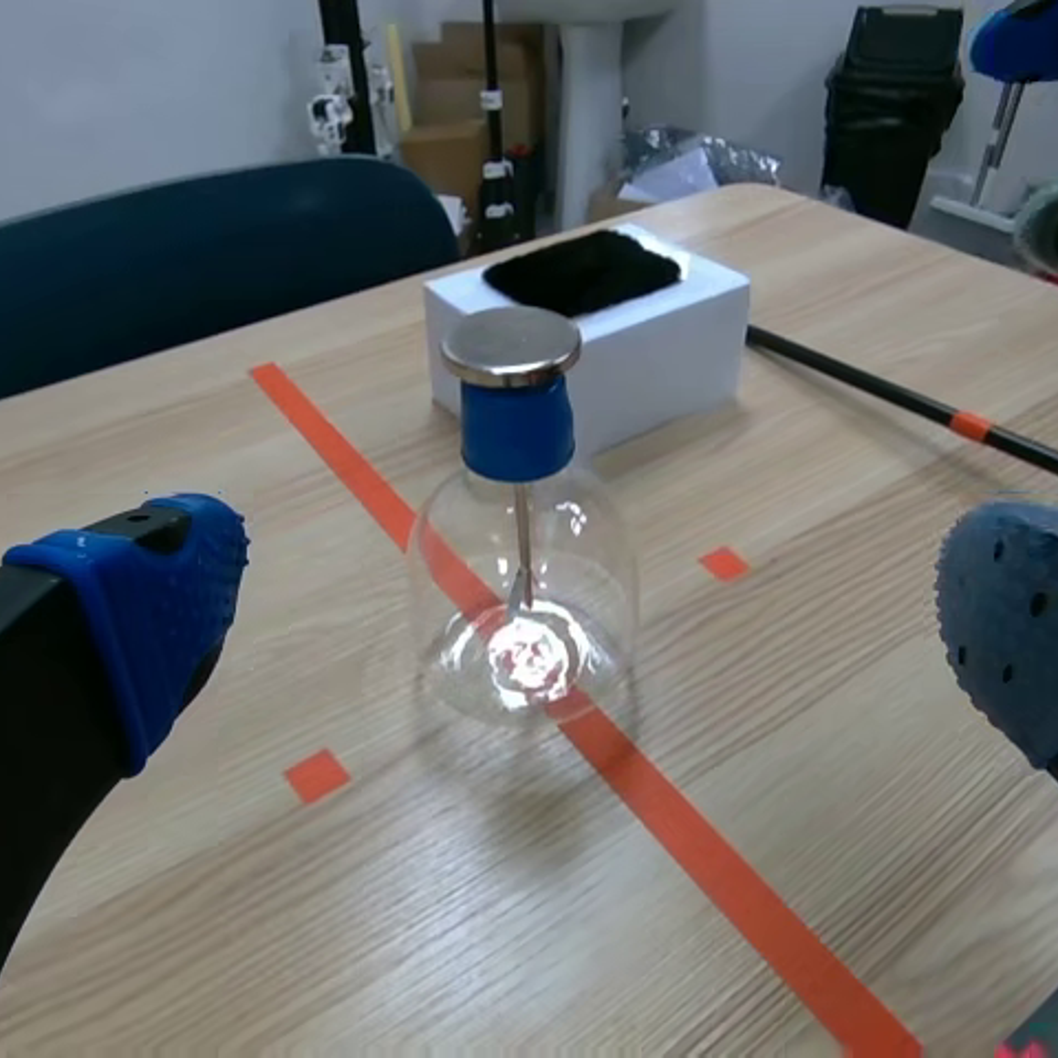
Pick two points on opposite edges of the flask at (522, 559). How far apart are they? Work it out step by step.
True size ≈ 15.9 cm
Endpoints: (522, 307), (522, 724)
Size in pixels = 724 − 307 = 417 px
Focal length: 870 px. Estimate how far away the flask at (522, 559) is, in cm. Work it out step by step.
Depth = focal length × true size ÷ size in pixels = 870 × 15.9 ÷ 417 = 33.2 cm
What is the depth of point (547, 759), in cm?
34.2
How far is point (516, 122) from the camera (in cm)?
237.2
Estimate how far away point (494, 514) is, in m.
0.307
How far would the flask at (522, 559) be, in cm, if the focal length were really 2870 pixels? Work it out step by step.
Depth = focal length × true size ÷ size in pixels = 2870 × 15.9 ÷ 417 = 109.4 cm
